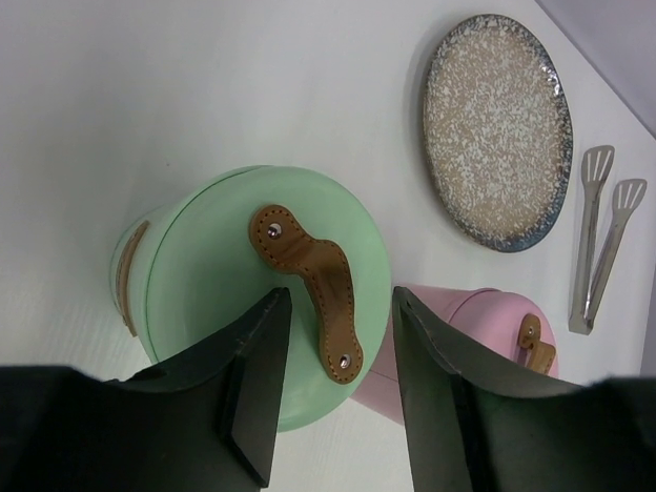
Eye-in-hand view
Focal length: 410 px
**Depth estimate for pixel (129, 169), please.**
281 millimeters

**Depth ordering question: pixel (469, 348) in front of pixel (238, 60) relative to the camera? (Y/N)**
Y

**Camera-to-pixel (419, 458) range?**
98 millimeters

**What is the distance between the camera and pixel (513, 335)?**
235 millimeters

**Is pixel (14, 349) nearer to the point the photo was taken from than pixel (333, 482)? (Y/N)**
Y

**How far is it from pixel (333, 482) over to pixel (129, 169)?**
313 millimeters

